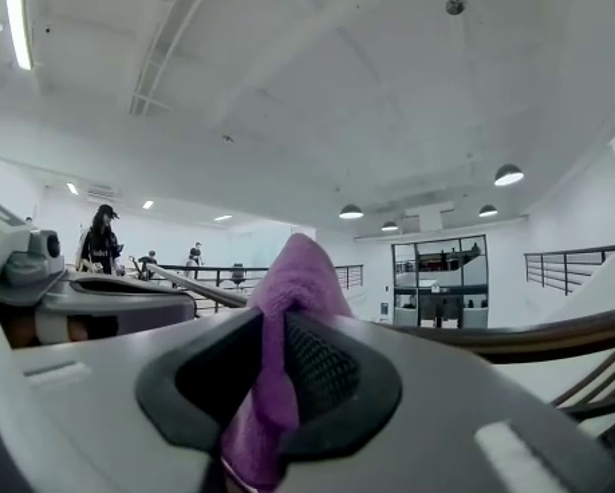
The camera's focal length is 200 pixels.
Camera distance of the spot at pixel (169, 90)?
1903 millimeters
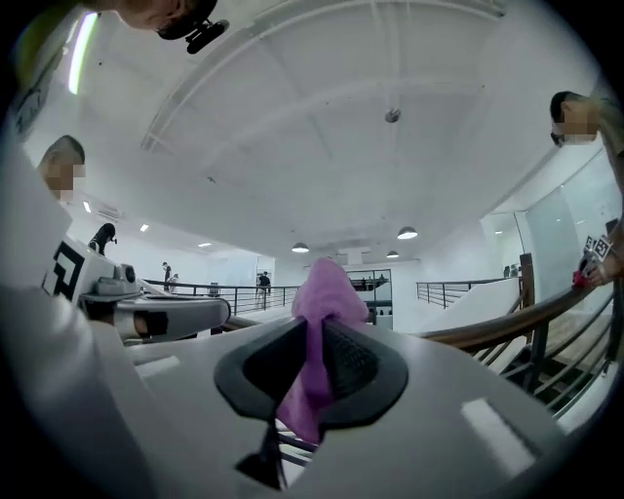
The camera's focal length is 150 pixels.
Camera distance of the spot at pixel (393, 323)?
6305 millimeters
